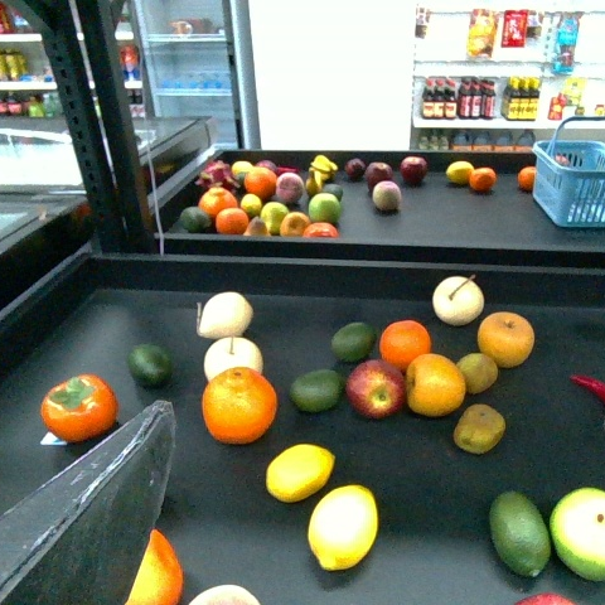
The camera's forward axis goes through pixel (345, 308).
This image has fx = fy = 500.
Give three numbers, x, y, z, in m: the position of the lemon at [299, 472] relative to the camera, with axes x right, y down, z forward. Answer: (-0.053, 0.187, 0.573)
